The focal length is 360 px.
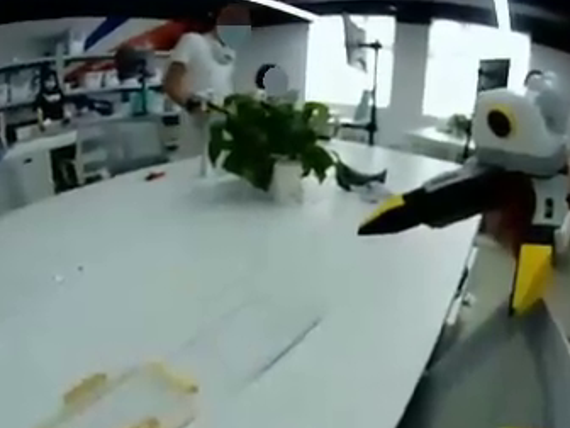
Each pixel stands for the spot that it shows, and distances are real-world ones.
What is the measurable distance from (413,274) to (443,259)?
0.122m

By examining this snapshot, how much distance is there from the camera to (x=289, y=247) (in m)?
0.722

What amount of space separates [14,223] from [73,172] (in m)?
2.135

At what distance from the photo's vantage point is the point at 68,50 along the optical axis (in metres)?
4.229

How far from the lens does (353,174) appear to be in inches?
44.80

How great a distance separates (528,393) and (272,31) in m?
7.156

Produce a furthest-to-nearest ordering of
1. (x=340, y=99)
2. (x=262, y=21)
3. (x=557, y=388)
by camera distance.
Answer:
(x=262, y=21) → (x=340, y=99) → (x=557, y=388)

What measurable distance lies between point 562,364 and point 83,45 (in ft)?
19.856

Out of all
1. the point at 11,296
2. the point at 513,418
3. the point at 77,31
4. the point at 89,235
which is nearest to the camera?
the point at 513,418

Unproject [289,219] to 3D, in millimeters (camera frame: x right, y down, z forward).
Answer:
(10, 14, 867)

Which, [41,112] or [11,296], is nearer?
[11,296]

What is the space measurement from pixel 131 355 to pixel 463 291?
0.596 meters

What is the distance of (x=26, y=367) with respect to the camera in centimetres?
35.1

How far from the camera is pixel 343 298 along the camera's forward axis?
0.554 m

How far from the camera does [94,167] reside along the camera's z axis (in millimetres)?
2717

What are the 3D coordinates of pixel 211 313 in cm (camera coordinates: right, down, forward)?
(-10.7, 14.1, 49.7)

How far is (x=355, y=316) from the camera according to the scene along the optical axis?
505 millimetres

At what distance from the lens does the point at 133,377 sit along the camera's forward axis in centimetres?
36.4

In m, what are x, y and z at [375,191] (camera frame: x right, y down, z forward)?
(0.264, -0.071, 1.034)

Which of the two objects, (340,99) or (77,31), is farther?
(340,99)

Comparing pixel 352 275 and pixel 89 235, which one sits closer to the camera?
pixel 352 275

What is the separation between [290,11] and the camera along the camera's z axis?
5572mm

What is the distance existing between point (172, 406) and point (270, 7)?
6.746 meters
